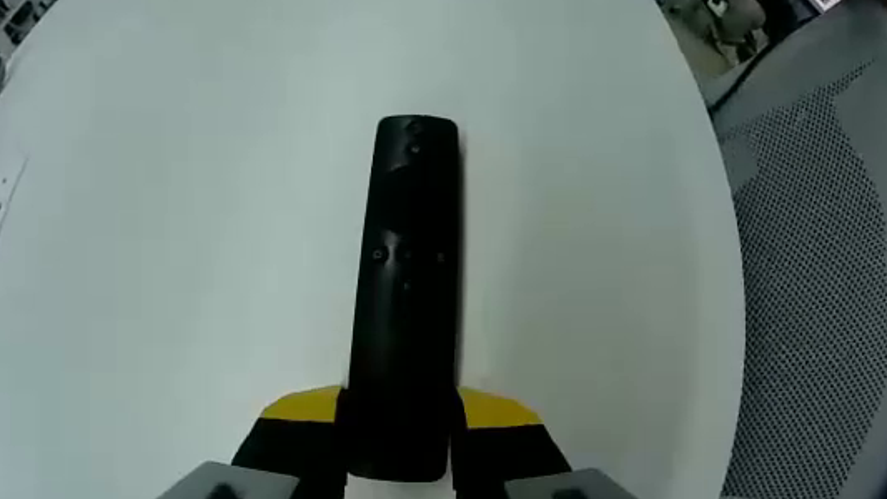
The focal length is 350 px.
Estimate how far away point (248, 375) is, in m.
0.125
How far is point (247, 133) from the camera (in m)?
0.171
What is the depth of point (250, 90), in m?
0.184
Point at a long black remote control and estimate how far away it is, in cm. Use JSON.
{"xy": [396, 401], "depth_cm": 10.3}
